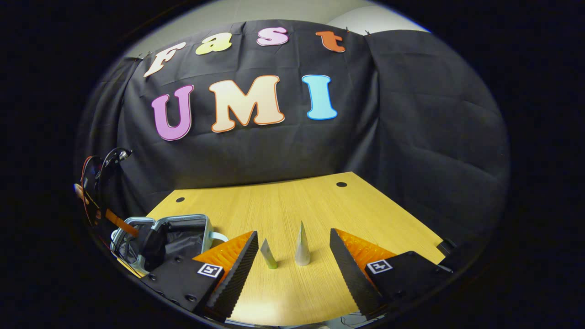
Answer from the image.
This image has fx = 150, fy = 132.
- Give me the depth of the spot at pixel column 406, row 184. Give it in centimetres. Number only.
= 70.8
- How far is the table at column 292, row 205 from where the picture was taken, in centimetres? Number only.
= 57.1
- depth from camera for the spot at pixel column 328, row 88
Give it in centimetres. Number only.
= 67.1
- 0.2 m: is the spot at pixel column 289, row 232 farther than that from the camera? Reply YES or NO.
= YES
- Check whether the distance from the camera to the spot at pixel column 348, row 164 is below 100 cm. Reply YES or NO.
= YES
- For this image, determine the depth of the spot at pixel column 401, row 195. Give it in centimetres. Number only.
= 74.8
